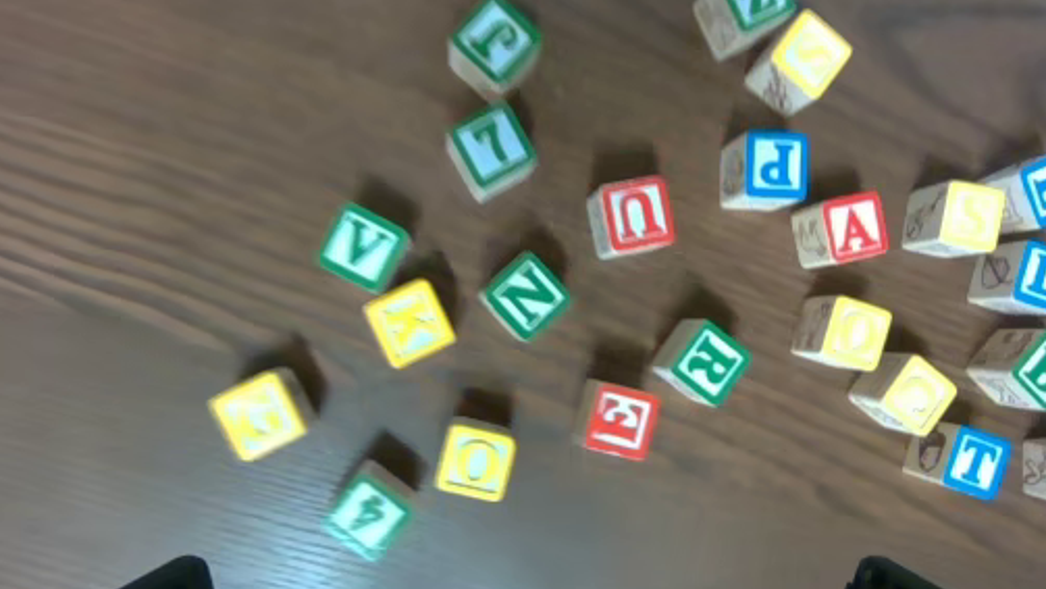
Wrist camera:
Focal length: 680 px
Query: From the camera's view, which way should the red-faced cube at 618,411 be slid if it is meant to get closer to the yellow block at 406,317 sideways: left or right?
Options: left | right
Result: left
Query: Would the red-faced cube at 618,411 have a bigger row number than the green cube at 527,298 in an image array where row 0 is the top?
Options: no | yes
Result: yes
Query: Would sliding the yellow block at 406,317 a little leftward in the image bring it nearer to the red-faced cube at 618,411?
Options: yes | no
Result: no
